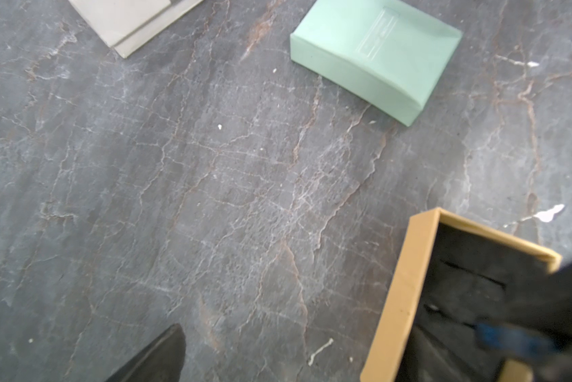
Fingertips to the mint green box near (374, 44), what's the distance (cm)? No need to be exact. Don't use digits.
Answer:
fourteen centimetres
